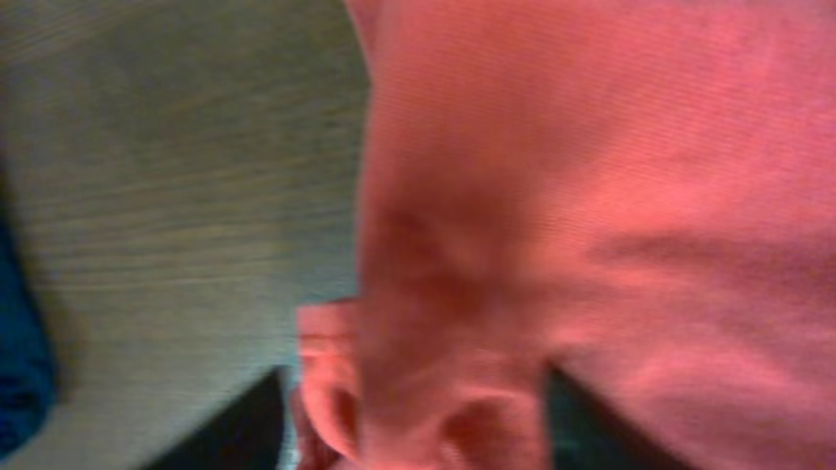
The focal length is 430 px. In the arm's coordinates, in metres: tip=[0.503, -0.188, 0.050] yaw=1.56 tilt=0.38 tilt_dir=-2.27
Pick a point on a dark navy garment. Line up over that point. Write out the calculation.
Dark navy garment: at (28, 370)
Spot straight below the gripper: (423, 372)
Gap right in the picture ≈ -0.214 m
Gap up in the picture ≈ -0.059 m
Picture right, in the arm's axes = (cos(yaw), sin(yaw)) = (cos(1.56), sin(1.56)) = (0.011, 1.000)
Picture up, in the arm's axes = (-sin(yaw), cos(yaw)) = (-1.000, 0.011)
Move = gap right × picture right + gap up × picture up = -0.214 × (0.011, 1.000) + (-0.059) × (-1.000, 0.011) = (0.057, -0.215) m
Goal = tip + move = (0.503, -0.188) + (0.057, -0.215) = (0.560, -0.403) m
Distance to move = √(0.057² + (-0.215)²) = 0.222 m
Already lined up (within 0.02 m)? 0.222 ≥ 0.02, so no
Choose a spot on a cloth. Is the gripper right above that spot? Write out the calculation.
Cloth: at (598, 182)
Spot straight below the gripper: (423, 372)
Gap right in the picture ≈ 0.037 m
Gap up in the picture ≈ 0.045 m
Picture right, in the arm's axes = (cos(yaw), sin(yaw)) = (cos(1.56), sin(1.56)) = (0.011, 1.000)
Picture up, in the arm's axes = (-sin(yaw), cos(yaw)) = (-1.000, 0.011)
Move = gap right × picture right + gap up × picture up = 0.037 × (0.011, 1.000) + 0.045 × (-1.000, 0.011) = (-0.045, 0.037) m
Goal = tip + move = (0.503, -0.188) + (-0.045, 0.037) = (0.458, -0.151) m
Distance to move = √((-0.045)² + 0.037²) = 0.058 m
Lined up (within 0.02 m)? 0.058 ≥ 0.02, so no
